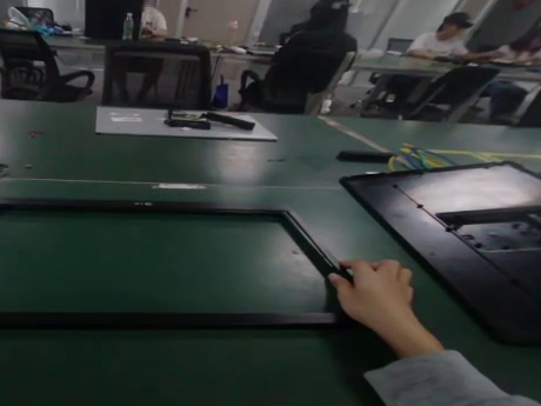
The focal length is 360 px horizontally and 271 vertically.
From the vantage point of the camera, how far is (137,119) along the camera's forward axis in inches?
38.93

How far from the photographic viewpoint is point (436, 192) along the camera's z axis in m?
0.825

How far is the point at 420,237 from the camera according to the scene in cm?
67.4

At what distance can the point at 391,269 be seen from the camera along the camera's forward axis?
1.614ft

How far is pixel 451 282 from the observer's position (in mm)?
565

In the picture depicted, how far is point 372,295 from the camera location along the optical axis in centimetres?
41.6

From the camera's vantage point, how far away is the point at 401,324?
38.8cm
